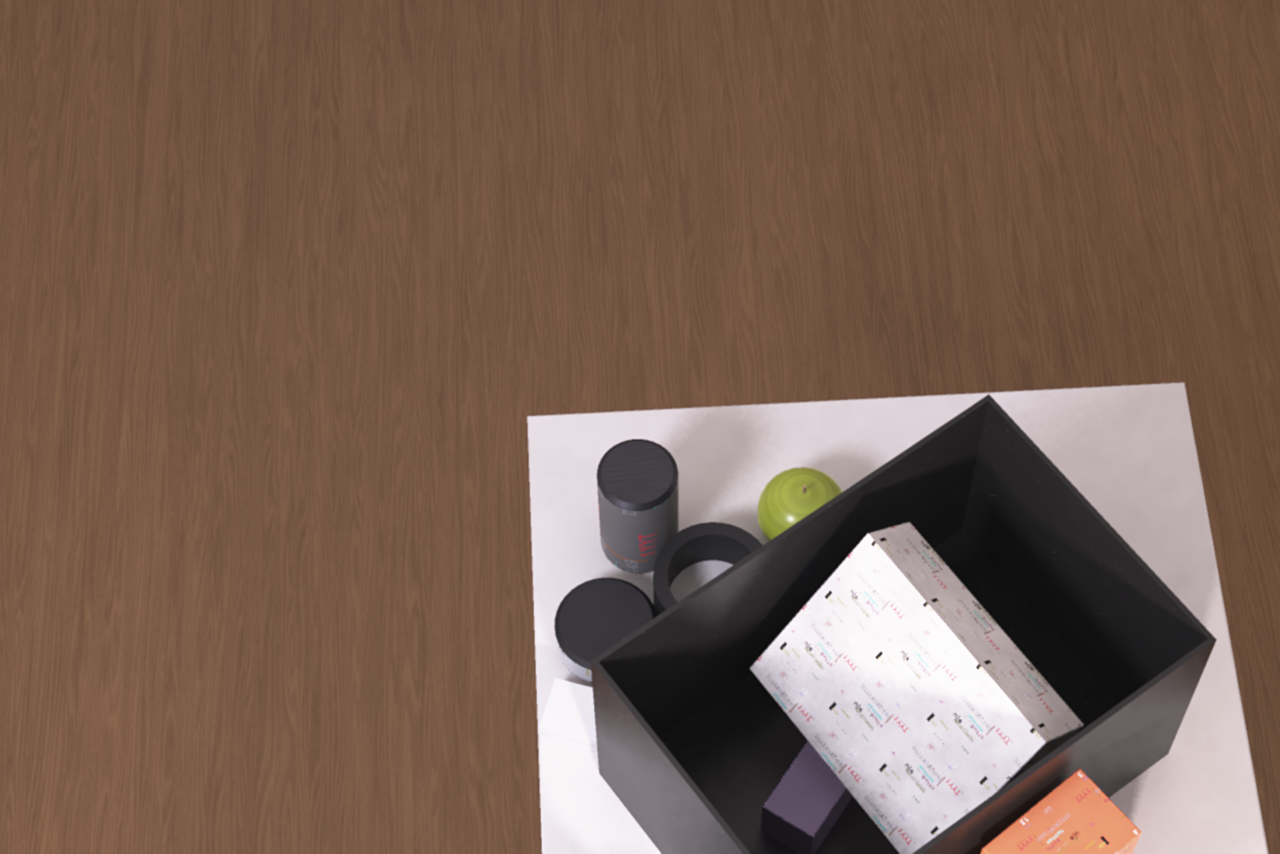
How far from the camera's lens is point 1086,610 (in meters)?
2.071

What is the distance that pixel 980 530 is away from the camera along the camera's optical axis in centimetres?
216.7

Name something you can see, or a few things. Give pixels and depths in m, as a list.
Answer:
- box [911, 689]: 1.959 m

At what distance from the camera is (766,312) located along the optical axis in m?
3.151

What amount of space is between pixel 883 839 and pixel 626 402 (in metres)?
1.107

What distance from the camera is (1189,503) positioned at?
221.2 cm

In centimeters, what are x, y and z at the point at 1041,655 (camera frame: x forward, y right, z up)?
(214.2, 33.1, -18.8)

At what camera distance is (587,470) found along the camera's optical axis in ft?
7.338

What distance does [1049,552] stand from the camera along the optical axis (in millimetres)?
2071

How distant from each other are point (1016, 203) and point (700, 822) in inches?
59.38

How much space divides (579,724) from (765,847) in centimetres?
17.9

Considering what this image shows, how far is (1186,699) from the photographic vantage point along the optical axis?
1.994m

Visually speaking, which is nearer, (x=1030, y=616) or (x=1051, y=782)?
(x=1051, y=782)

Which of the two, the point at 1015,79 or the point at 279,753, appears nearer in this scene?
the point at 279,753

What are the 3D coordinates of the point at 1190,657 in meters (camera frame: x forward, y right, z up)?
(1.902, 0.403, -0.169)

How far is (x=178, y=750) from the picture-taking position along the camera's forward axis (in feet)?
9.454

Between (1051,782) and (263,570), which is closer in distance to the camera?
(1051,782)

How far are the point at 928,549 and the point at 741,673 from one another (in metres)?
0.214
